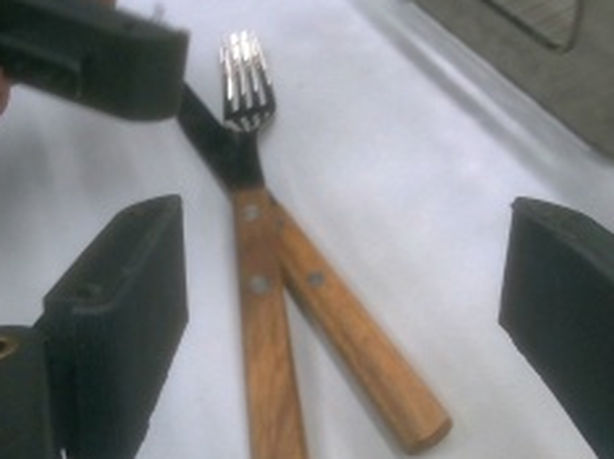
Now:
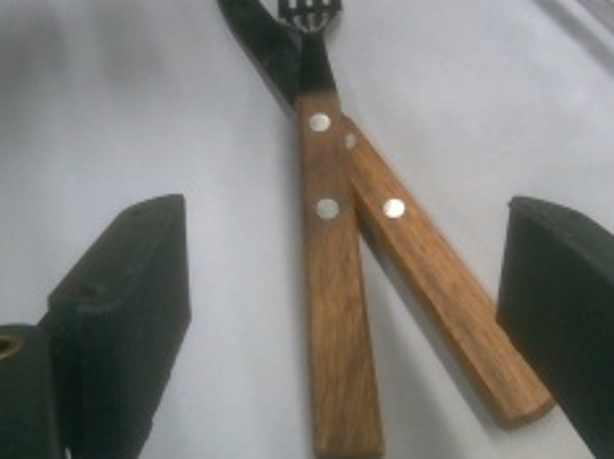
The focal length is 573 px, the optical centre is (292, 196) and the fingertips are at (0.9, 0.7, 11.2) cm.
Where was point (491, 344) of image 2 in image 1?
[394, 385]
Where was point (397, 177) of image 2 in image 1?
[320, 250]
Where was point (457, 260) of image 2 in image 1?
[368, 318]
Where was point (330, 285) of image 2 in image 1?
[262, 348]
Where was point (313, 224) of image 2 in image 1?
[248, 298]
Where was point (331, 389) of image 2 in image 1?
[265, 433]
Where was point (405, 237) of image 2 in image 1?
[325, 301]
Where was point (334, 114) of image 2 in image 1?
[263, 203]
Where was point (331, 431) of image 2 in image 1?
out of view
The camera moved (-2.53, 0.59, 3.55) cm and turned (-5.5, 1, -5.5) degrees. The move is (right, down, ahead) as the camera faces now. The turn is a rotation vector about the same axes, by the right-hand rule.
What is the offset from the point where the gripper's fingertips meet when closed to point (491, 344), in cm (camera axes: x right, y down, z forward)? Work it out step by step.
Same point in image 1: (394, 385)
Lens distortion: small
With the camera's turn undone = (394, 385) rotated by (5.5, -1, 5.5) degrees = (366, 333)
Disparity in x = 366 − 491 = -125 px
Pixels from centre = 366 − 292 = 74 px
Depth = (focal length × move right − pixels from centre × move ahead) ÷ disparity = (573 × (-2.53) − 74 × 3.55) ÷ (-125) = (-1449.69 − 262.7) ÷ (-125) = -1712.39 ÷ (-125) = 13.7 cm
Right of the camera = (x − centre x) × depth ÷ focal length = (491 − 292) × 13.7 ÷ 573 = 4.8 cm
Down from the camera = (y − centre y) × depth ÷ focal length = (344 − 196) × 13.7 ÷ 573 = 3.5 cm
From the fingertips = (right, down, depth) − fingertips = (4.8, 3.5, 13.7) − (0.9, 0.7, 11.2) = (3.9, 2.8, 2.5) cm
If I closed now, would that point be between the fingertips? no
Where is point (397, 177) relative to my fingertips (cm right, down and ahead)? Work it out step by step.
Same point in image 1: (320, 250)
Lens distortion: small
With the camera's turn undone = (320, 250) rotated by (5.5, -1, 5.5) degrees = (307, 197)
Disparity in x = 307 − 397 = -90 px
Pixels from centre = 307 − 292 = 15 px
Depth = (focal length × move right − pixels from centre × move ahead) ÷ disparity = (573 × (-2.53) − 15 × 3.55) ÷ (-90) = (-1449.69 − 53.25) ÷ (-90) = -1502.94 ÷ (-90) = 16.7 cm
Right of the camera = (x − centre x) × depth ÷ focal length = (397 − 292) × 16.7 ÷ 573 = 3.1 cm
Down from the camera = (y − centre y) × depth ÷ focal length = (177 − 196) × 16.7 ÷ 573 = -0.6 cm
From the fingertips = (right, down, depth) − fingertips = (3.1, -0.6, 16.7) − (0.9, 0.7, 11.2) = (2.2, -1.3, 5.5) cm
If I closed now, would that point be between the fingertips? no
